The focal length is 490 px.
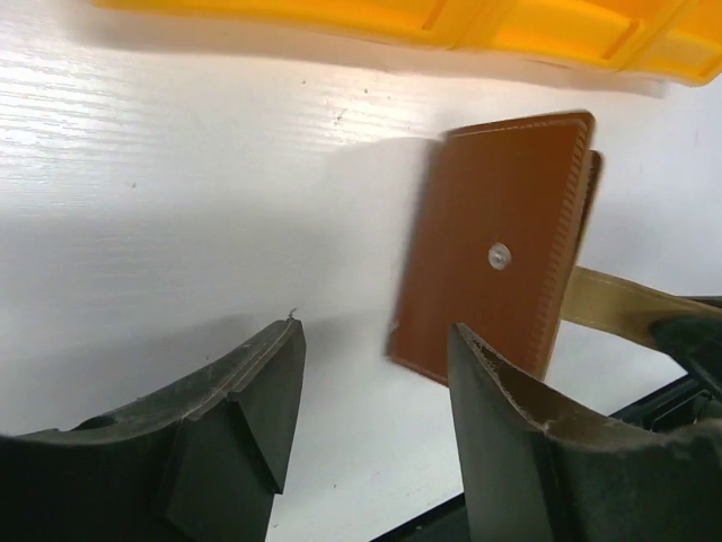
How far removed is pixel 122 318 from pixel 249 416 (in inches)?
3.28

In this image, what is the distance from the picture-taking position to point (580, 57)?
0.226 meters

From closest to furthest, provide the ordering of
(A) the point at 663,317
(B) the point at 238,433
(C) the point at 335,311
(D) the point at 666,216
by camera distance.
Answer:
1. (B) the point at 238,433
2. (A) the point at 663,317
3. (C) the point at 335,311
4. (D) the point at 666,216

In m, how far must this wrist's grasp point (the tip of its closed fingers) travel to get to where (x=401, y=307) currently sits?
0.075

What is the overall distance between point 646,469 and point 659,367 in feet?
1.424

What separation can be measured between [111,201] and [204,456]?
10.6 cm

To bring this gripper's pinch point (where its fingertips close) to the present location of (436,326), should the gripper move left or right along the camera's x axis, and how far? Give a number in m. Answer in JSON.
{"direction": "right", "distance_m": 0.027}

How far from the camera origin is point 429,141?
0.727ft

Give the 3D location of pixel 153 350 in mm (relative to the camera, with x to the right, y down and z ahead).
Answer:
(-68, 26, 165)

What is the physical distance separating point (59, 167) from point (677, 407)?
478 mm

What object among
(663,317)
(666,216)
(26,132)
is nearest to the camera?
(26,132)

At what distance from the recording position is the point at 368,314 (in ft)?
0.704

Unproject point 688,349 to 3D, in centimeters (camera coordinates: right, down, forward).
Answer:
(10.7, 2.6, 15.2)

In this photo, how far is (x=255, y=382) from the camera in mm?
100

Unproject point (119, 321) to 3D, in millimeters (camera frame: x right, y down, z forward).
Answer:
(-76, 16, 158)

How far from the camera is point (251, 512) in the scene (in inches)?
3.85

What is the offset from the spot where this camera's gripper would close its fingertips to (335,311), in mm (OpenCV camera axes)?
(-14, -2, 55)

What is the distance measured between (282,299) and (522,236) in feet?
0.305

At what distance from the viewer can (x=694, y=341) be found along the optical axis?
151mm

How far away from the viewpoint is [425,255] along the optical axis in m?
0.213

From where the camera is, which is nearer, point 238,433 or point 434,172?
point 238,433

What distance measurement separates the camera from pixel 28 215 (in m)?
0.141

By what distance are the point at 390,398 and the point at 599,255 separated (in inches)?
7.28

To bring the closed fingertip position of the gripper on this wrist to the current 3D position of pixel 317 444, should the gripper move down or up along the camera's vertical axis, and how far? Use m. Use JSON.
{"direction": "down", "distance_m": 0.055}

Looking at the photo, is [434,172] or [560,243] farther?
[434,172]

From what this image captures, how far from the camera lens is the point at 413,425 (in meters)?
0.239
